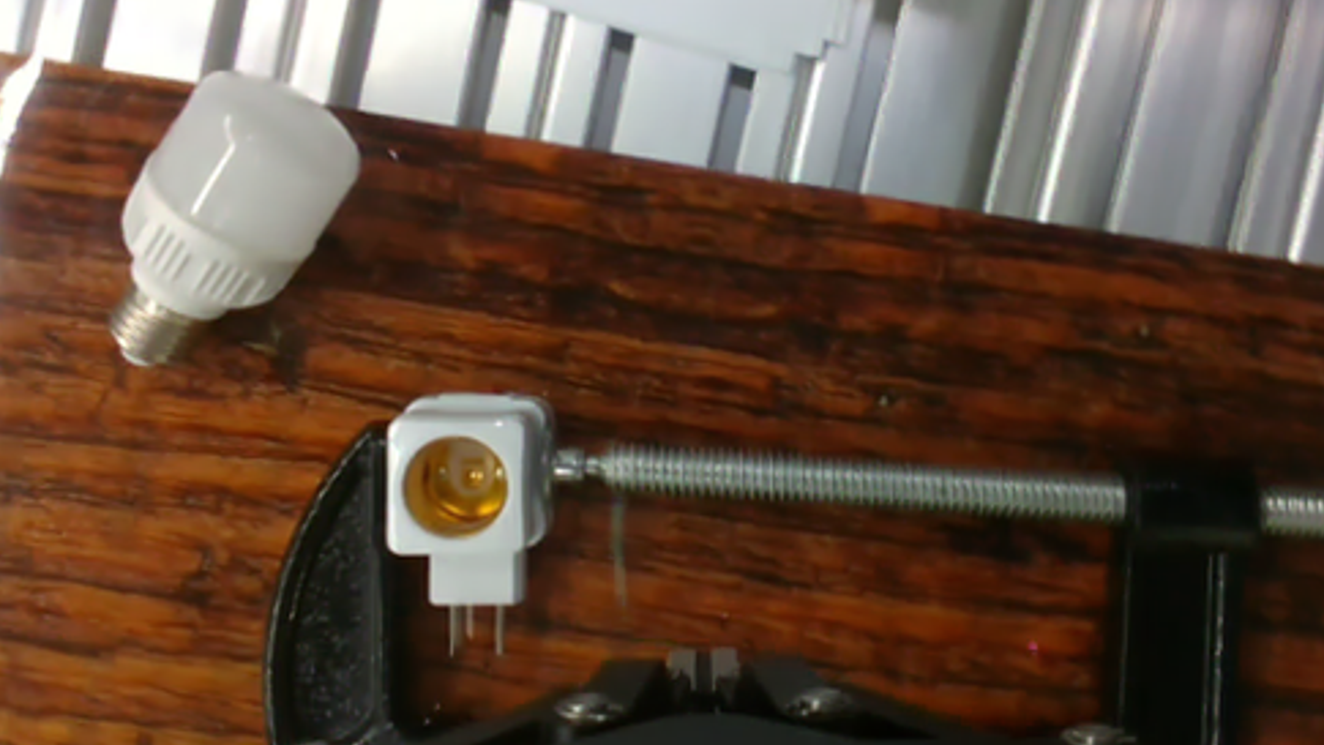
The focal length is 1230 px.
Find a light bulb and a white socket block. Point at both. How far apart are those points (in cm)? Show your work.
Light bulb: pixel (249, 167), depth ≈ 33.3 cm
White socket block: pixel (506, 421), depth ≈ 34.8 cm
Difference across the image ≈ 9.6 cm
Depth difference = 34.8 - 33.3 = 1.5 cm
Distance = √(difference across the image² + depth difference²) = √(9.6² + 1.5²) = 9.7 cm
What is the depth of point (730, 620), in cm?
38.9
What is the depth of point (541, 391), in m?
0.385
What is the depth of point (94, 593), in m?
0.385
